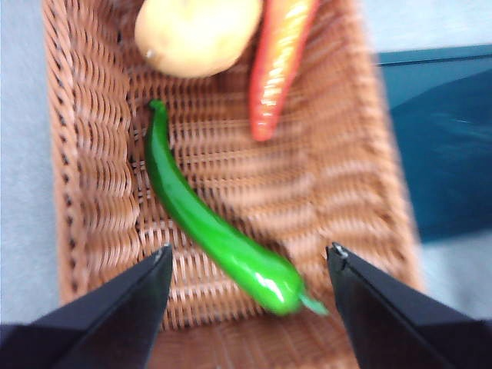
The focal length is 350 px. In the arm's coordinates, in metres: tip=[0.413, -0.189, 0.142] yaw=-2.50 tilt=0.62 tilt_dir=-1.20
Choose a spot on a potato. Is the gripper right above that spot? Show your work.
Potato: at (197, 35)
Spot straight below the gripper: (225, 261)
Gap right in the image ≈ -0.022 m
Gap up in the image ≈ 0.143 m
Image right, in the arm's axes = (cos(yaw), sin(yaw)) = (cos(-2.50), sin(-2.50)) = (-0.801, -0.598)
Image up, in the arm's axes = (-sin(yaw), cos(yaw)) = (0.598, -0.801)
Move = gap right × image right + gap up × image up = -0.022 × (-0.801, -0.598) + 0.143 × (0.598, -0.801) = (0.103, -0.101) m
New position = tip + move = (0.413, -0.189) + (0.103, -0.101) = (0.516, -0.290) m
Distance to move = √(0.103² + (-0.101)²) = 0.144 m
Lined up (within 0.02 m)? 0.144 ≥ 0.02, so no
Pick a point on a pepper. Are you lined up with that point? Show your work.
Pepper: at (211, 227)
Spot straight below the gripper: (225, 261)
Gap right in the image ≈ -0.009 m
Gap up in the image ≈ 0.022 m
Image right, in the arm's axes = (cos(yaw), sin(yaw)) = (cos(-2.50), sin(-2.50)) = (-0.801, -0.598)
Image up, in the arm's axes = (-sin(yaw), cos(yaw)) = (0.598, -0.801)
Move = gap right × image right + gap up × image up = -0.009 × (-0.801, -0.598) + 0.022 × (0.598, -0.801) = (0.020, -0.012) m
New position = tip + move = (0.413, -0.189) + (0.020, -0.012) = (0.433, -0.201) m
Distance to move = √(0.020² + (-0.012)²) = 0.023 m
Lined up (within 0.02 m)? 0.023 ≥ 0.02, so no
